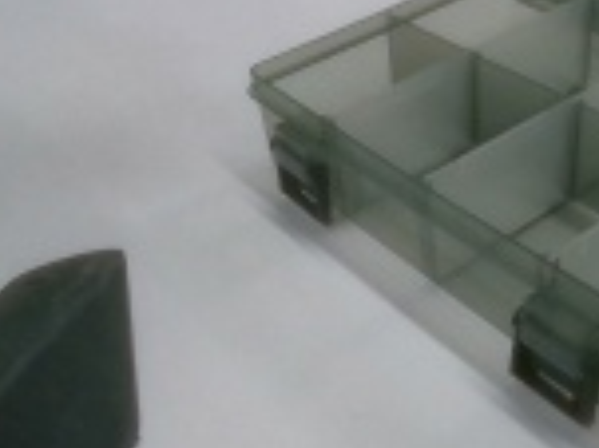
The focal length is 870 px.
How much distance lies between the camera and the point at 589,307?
0.20 m

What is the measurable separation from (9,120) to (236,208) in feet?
0.44

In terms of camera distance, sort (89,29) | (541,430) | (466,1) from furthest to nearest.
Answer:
1. (89,29)
2. (466,1)
3. (541,430)

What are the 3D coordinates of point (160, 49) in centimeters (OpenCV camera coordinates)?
(-6.6, -8.5, 43.0)

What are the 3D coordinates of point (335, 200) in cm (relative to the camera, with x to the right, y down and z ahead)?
(1.3, -0.8, 29.4)

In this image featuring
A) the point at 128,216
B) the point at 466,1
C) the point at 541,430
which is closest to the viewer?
the point at 541,430

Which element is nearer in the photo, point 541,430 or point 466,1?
point 541,430

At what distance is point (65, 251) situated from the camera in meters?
0.31

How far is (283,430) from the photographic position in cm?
23.5

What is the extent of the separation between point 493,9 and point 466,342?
0.17 metres

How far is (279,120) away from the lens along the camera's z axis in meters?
0.31

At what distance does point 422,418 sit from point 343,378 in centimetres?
2.7

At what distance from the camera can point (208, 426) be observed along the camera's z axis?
240 mm

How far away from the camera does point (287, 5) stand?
450 mm

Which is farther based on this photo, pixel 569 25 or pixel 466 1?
pixel 466 1

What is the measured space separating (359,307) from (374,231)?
0.100 ft

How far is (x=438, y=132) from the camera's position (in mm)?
313

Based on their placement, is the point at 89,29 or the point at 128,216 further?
the point at 89,29

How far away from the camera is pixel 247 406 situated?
0.24 m

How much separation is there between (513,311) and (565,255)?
26mm

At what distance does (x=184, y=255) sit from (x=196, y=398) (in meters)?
0.07

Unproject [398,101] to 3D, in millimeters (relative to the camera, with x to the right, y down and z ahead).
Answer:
(35, -42, 294)

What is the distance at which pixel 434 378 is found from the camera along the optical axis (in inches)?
9.51
